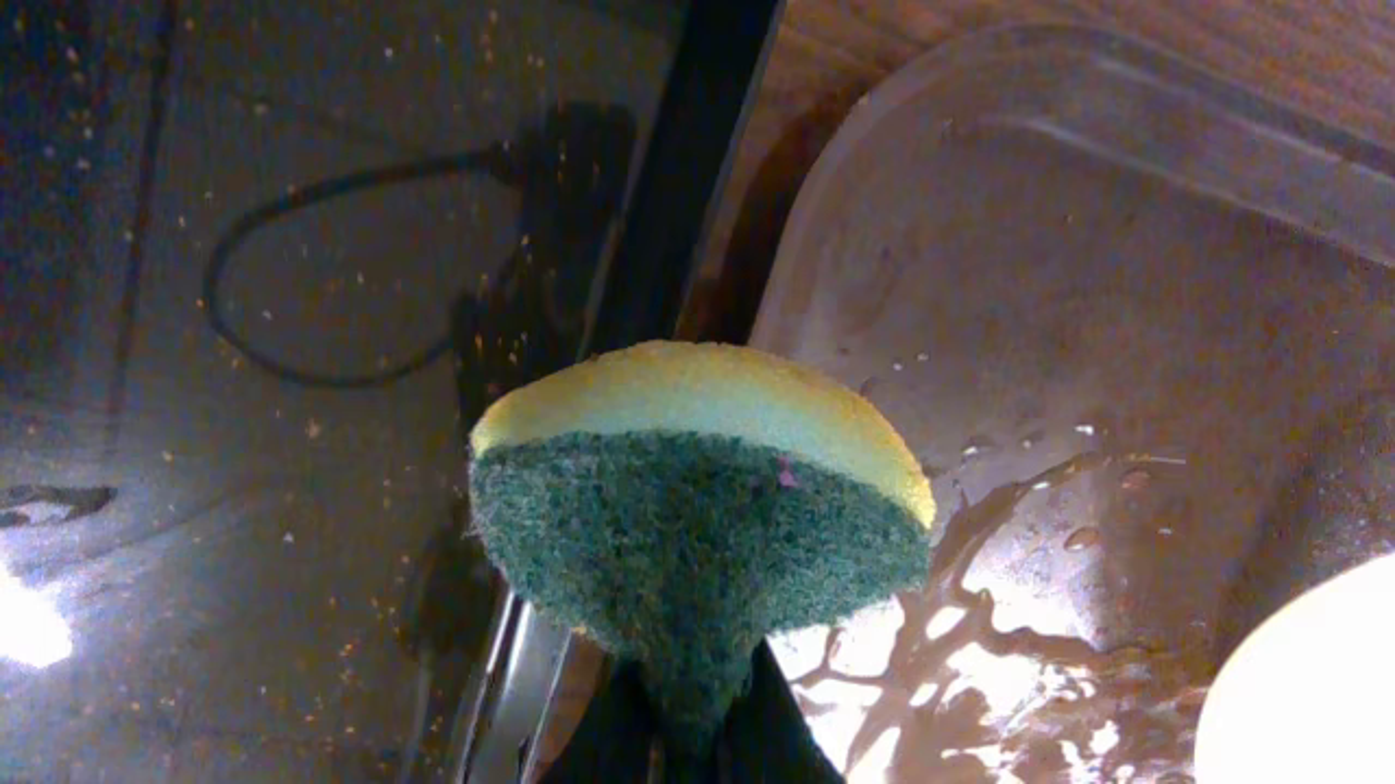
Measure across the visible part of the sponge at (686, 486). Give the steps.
Actual size ≈ 4.2 cm
Edge pixels: (584, 361), (799, 625)
Size in the image = √((799 − 584)² + (625 − 361)²) = 340 px
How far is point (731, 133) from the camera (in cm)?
13.0
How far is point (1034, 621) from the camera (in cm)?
17.6
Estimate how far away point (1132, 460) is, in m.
0.167
